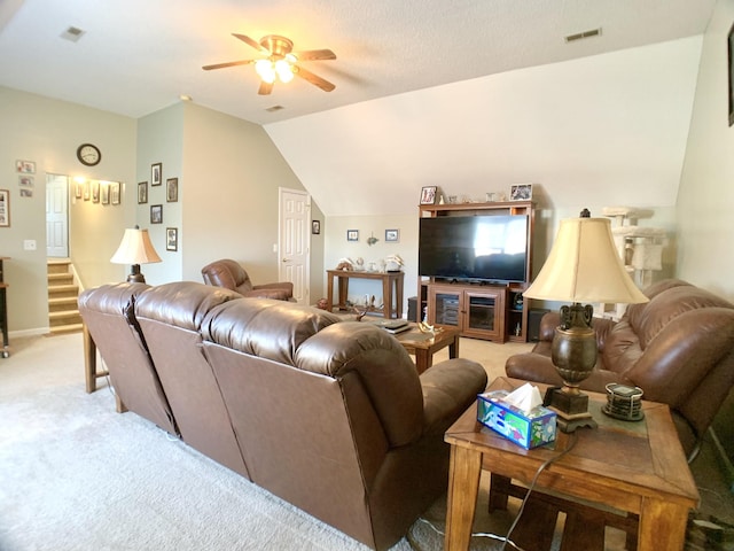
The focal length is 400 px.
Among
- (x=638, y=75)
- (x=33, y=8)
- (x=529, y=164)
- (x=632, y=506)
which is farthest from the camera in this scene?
(x=529, y=164)

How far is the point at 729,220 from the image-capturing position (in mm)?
2406

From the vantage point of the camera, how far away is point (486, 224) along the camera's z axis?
512 cm

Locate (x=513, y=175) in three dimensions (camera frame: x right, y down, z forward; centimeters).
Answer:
(186, -128, 509)

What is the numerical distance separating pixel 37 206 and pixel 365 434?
5661 millimetres

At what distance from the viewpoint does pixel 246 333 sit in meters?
1.38

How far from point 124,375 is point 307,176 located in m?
4.84

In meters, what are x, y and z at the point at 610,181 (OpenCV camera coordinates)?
(2.85, -1.09, 4.68)

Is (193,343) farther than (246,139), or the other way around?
(246,139)

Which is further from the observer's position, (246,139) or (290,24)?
(246,139)

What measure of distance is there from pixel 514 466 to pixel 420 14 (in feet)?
10.1

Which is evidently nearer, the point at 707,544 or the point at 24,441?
the point at 707,544

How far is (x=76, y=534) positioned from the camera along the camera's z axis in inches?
63.4

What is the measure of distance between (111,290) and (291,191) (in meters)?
4.70

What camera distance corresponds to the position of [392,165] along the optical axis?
18.7ft

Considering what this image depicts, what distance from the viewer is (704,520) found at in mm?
1523

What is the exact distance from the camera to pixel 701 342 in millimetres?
1545

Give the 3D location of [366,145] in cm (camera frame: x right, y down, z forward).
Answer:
(-1, -181, 555)

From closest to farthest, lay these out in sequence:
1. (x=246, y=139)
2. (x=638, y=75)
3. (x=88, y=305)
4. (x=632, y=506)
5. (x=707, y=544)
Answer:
(x=632, y=506), (x=707, y=544), (x=88, y=305), (x=638, y=75), (x=246, y=139)

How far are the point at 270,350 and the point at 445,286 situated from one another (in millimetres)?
4300

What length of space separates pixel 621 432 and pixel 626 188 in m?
4.30

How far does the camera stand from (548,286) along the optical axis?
1362 millimetres

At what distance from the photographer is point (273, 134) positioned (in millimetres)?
6152
